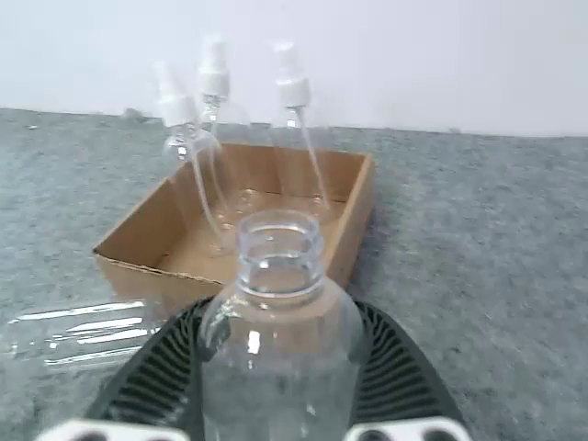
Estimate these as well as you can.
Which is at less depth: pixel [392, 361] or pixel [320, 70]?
pixel [392, 361]
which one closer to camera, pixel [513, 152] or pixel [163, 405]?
pixel [163, 405]
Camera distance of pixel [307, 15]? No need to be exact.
46 centimetres
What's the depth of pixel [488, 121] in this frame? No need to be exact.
49 centimetres
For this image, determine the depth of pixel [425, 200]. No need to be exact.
38 centimetres
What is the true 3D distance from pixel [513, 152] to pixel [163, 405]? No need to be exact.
43 centimetres
